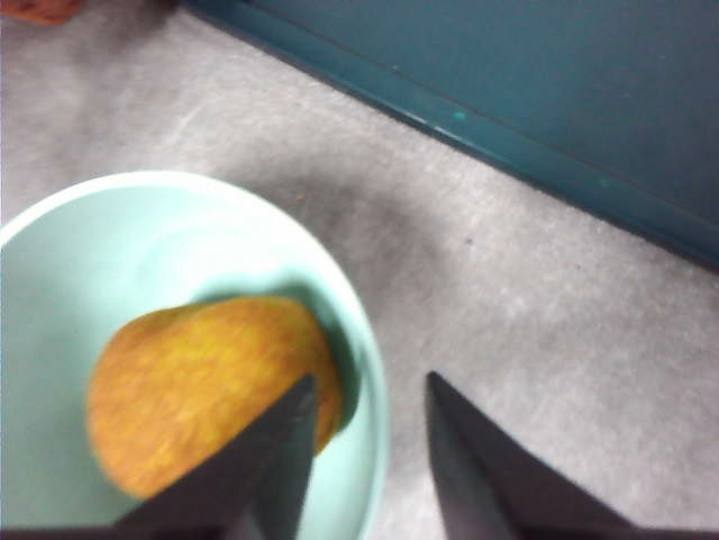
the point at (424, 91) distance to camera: 167 millimetres
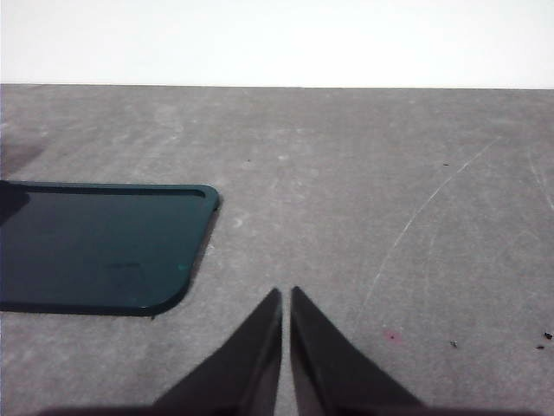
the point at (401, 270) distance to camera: 298 millimetres
